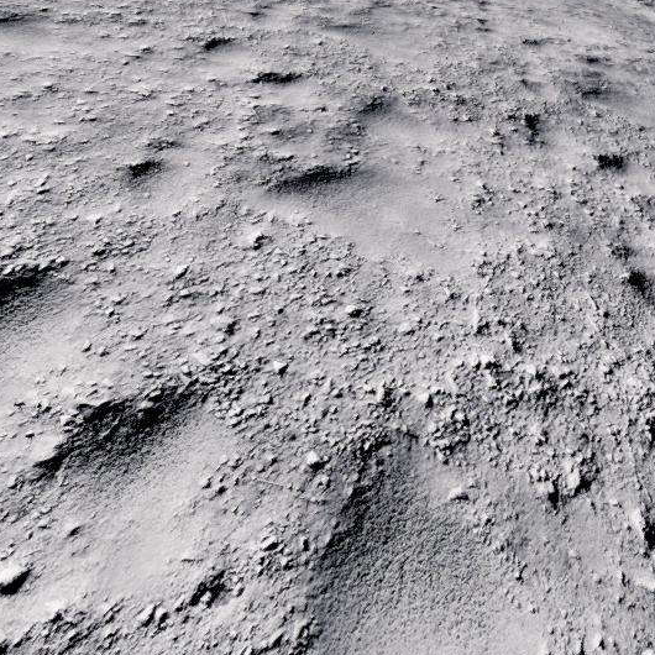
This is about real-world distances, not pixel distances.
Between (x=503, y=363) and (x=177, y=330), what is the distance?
1.97 metres

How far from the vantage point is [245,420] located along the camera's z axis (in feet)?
6.39

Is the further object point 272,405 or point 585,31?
point 585,31

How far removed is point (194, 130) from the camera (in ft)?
11.0

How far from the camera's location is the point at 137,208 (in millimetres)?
2642

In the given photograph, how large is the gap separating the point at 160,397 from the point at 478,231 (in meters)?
2.77

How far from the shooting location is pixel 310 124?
12.5 feet

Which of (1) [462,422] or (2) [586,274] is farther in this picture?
(2) [586,274]

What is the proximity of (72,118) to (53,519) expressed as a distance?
123 inches

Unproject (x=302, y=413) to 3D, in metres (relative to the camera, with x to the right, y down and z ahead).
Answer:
(-0.13, 0.43, 2.03)

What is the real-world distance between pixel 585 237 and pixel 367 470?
3.13 metres

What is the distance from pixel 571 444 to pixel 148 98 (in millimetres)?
4311

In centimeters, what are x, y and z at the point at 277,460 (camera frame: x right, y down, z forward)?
(-24, 61, 187)

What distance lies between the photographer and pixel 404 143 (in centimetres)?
398

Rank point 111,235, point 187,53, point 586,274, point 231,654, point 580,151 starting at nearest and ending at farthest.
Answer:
point 231,654 < point 111,235 < point 586,274 < point 187,53 < point 580,151

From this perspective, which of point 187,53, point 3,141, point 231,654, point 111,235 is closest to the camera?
point 231,654

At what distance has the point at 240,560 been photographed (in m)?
1.62

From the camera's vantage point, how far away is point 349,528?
1780mm

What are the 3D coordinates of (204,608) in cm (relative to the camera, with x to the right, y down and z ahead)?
(-46, 103, 151)

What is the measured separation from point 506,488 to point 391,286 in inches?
52.9

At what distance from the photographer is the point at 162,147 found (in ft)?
10.2

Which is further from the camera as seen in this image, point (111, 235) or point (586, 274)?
point (586, 274)

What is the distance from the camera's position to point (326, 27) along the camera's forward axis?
5.59m
